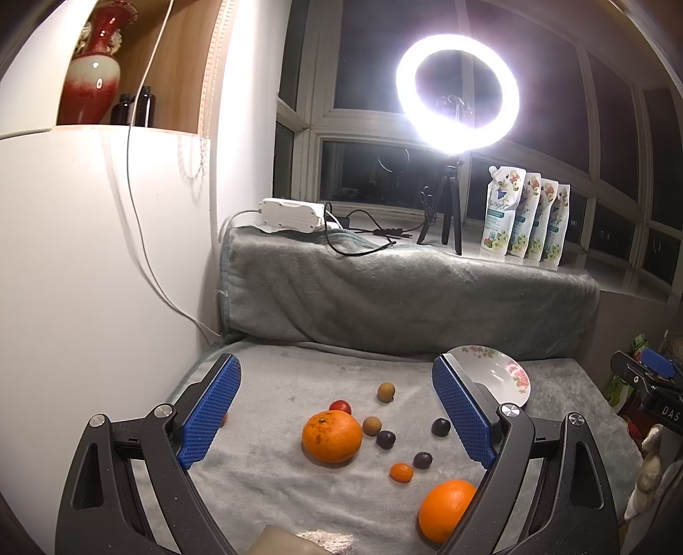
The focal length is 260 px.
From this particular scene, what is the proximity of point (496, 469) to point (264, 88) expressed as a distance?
747 millimetres

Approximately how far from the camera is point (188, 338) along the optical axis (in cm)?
40.2

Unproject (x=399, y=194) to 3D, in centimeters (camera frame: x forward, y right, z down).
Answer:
(116.1, 29.5, -42.2)

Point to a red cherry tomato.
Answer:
(340, 407)

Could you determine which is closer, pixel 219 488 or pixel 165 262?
pixel 219 488

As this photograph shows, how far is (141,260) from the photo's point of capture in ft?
0.909

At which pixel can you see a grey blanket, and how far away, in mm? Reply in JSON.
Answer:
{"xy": [272, 478], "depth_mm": 237}

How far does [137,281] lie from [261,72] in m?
0.550

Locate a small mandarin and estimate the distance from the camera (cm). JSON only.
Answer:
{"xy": [401, 473], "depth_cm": 24.1}

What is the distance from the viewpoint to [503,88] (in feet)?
1.128

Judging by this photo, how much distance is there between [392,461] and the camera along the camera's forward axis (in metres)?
0.273

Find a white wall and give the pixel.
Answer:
(97,265)

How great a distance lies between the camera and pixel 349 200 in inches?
47.17

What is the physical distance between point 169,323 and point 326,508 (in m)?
0.339

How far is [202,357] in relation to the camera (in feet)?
1.404

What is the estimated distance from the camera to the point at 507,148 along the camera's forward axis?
934mm

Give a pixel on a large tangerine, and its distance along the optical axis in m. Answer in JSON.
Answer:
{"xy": [331, 436], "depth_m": 0.264}

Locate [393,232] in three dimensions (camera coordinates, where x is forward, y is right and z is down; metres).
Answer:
(0.595, 0.133, -0.120)

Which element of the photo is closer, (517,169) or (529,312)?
(529,312)

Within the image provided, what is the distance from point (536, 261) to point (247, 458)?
0.743 metres

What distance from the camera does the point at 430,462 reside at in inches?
10.17
